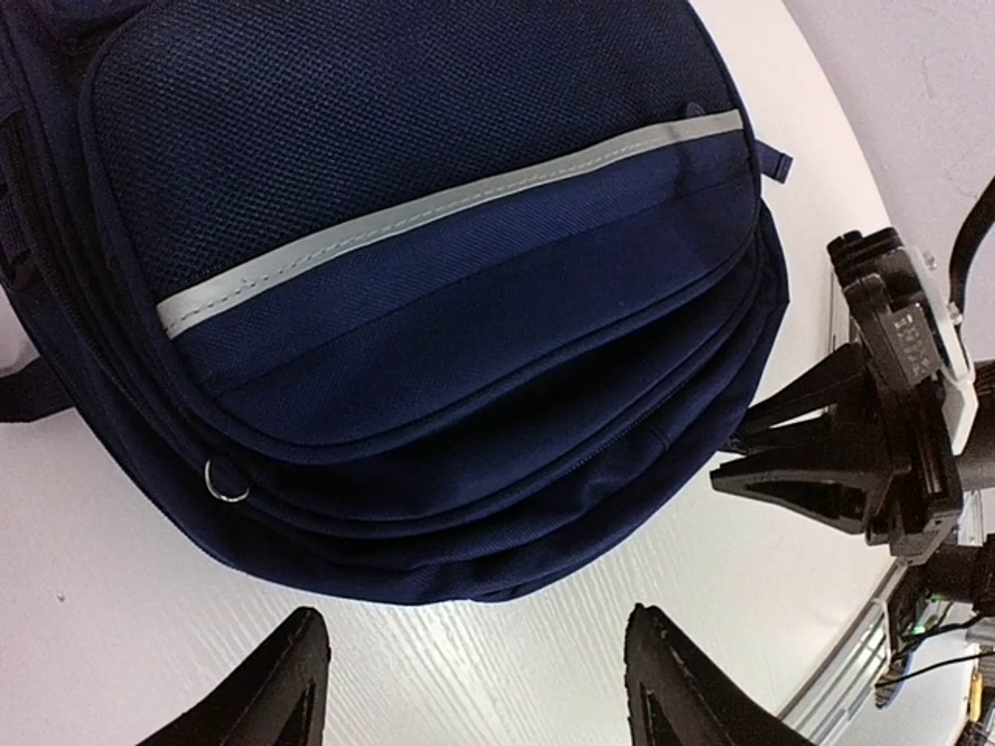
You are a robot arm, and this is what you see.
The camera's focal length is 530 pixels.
Input: gap between jaw tips and the bag seen at [409, 291]?
Output: Roughly 8.3 cm
Input: I'm teleoperating. How do I nudge the gripper in its own frame to get to the black strap seen at [33, 395]?
Output: 18.8 cm to the left; 0.4 cm up; 8.0 cm forward
